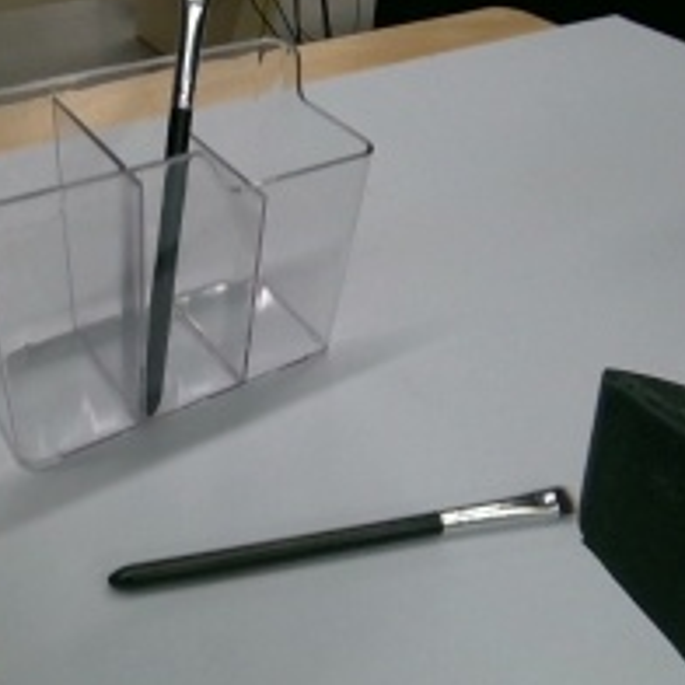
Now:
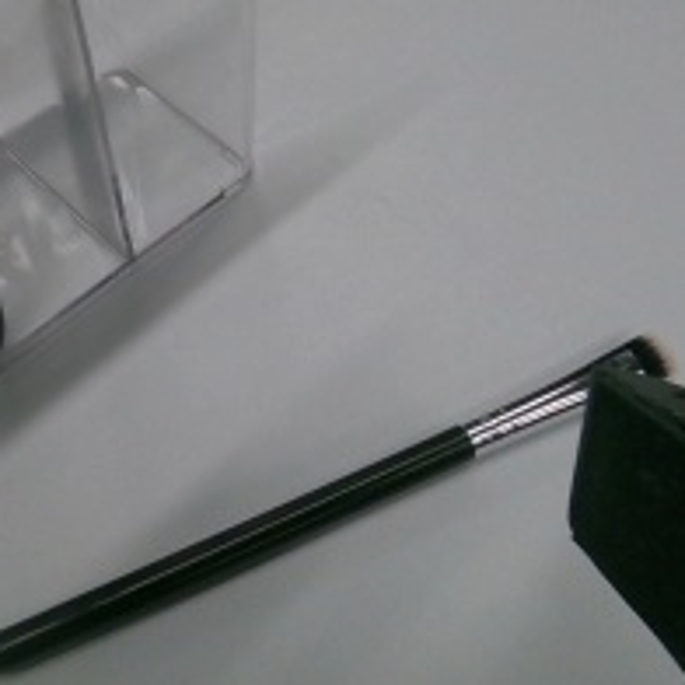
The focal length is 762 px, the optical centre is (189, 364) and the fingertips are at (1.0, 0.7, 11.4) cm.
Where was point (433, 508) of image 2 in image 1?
[410, 557]
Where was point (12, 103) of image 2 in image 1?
[206, 270]
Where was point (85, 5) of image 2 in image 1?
[268, 222]
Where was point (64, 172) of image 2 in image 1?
[216, 323]
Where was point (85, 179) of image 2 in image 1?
[228, 329]
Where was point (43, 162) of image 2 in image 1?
[202, 314]
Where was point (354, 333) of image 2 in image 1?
[376, 451]
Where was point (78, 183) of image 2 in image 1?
[223, 331]
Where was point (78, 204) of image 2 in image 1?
[217, 343]
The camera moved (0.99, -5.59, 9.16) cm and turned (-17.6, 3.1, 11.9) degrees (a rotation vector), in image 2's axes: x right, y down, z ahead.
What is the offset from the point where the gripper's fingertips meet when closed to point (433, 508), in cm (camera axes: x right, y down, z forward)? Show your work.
Same point in image 1: (410, 557)
Lens distortion: small
Without the rotation = (410, 557) rotated by (17.6, -3.1, -11.9) degrees = (372, 276)
Parallax in y = 276 - 508 = -232 px
Pixels from centre = 276 - 364 = -88 px
Depth = (focal length * move down - pixels from centre * move ahead) / parallax = (762 * (-5.59) - (-88) * 9.16) / (-232) = (-4259.58 - (-806.08)) / (-232) = -3453.5 / (-232) = 14.9 cm
Right of the camera = (x - centre x) * depth / focal length = (433 - 189) * 14.9 / 762 = 4.8 cm
Down from the camera = (y - centre y) * depth / focal length = (508 - 364) * 14.9 / 762 = 2.8 cm
From the fingertips = (right, down, depth) - fingertips = (4.8, 2.8, 14.9) - (1.0, 0.7, 11.4) = (3.8, 2.1, 3.5) cm
If I closed now, would that point be between the fingertips? no
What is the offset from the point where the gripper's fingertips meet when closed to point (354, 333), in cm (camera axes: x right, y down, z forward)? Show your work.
Same point in image 1: (376, 451)
Lens distortion: small
Without the rotation = (376, 451) rotated by (17.6, -3.1, -11.9) degrees = (325, 180)
Parallax in y = 180 - 333 = -153 px
Pixels from centre = 180 - 364 = -184 px
Depth = (focal length * move down - pixels from centre * move ahead) / parallax = (762 * (-5.59) - (-184) * 9.16) / (-153) = (-4259.58 - (-1685.44)) / (-153) = -2574.14 / (-153) = 16.8 cm
Right of the camera = (x - centre x) * depth / focal length = (354 - 189) * 16.8 / 762 = 3.6 cm
Down from the camera = (y - centre y) * depth / focal length = (333 - 364) * 16.8 / 762 = -0.7 cm
From the fingertips = (right, down, depth) - fingertips = (3.6, -0.7, 16.8) - (1.0, 0.7, 11.4) = (2.6, -1.4, 5.4) cm
If I closed now, would that point be between the fingertips? no
